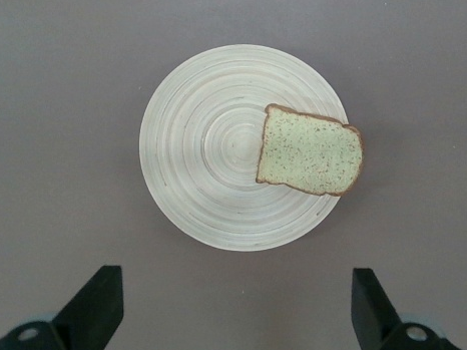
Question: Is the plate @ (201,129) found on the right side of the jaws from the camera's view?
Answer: No

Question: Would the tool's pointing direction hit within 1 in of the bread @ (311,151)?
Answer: No

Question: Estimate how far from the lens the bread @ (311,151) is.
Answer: 21.0 in

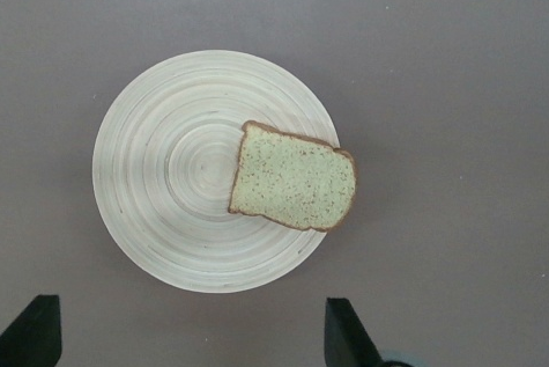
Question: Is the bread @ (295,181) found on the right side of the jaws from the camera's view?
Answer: Yes

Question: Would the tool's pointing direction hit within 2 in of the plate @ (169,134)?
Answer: No

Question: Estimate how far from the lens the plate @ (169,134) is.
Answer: 21.7 in

